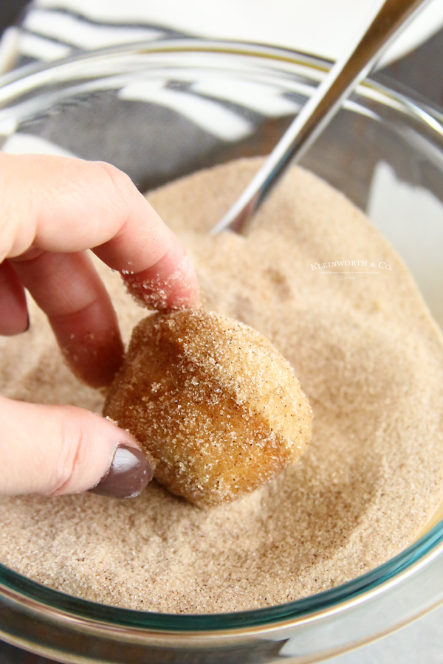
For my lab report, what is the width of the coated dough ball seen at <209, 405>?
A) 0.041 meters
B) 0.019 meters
A
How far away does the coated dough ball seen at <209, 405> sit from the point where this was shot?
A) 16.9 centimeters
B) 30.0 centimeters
A
